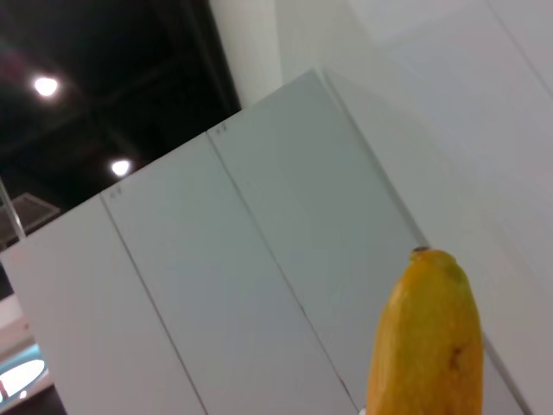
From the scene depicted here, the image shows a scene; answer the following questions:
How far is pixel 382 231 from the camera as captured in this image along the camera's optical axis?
1418 mm

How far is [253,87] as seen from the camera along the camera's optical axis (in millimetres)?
2816

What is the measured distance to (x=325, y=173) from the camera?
1.467m

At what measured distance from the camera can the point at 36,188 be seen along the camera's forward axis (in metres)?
5.428

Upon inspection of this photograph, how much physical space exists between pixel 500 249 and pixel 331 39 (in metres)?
0.622

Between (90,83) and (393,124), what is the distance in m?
4.273

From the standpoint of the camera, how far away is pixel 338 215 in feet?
4.747

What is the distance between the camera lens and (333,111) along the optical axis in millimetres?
1482

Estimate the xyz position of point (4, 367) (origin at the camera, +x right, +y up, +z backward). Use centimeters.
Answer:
(-230.0, -130.7, -437.2)

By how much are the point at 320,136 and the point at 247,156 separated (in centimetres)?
22.1

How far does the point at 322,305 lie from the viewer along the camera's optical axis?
56.21 inches

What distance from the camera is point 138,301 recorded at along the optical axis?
1.522 meters

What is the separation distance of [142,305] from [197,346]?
0.663 ft

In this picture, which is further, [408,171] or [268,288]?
[268,288]

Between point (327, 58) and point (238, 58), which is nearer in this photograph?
point (327, 58)

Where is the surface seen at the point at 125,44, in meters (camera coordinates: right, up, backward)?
(-1.331, 1.409, -4.483)

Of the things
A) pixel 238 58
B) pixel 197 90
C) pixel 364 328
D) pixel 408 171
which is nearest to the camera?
pixel 408 171

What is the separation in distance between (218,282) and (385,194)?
20.93 inches

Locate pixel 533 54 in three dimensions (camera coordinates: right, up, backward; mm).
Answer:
(279, 174, -588)

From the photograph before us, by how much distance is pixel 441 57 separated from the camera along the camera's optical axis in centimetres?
78.2

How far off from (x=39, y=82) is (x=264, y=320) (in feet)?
13.414

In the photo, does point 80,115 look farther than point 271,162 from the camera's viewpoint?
Yes

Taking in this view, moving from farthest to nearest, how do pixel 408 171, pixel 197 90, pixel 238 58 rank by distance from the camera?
pixel 197 90, pixel 238 58, pixel 408 171
